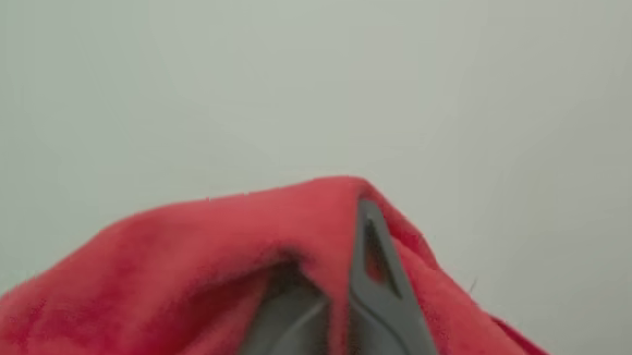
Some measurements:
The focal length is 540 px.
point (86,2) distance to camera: 56.2 cm
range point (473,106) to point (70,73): 44.6 cm
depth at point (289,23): 58.7 cm
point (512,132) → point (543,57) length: 9.7 cm
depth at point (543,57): 62.2 cm
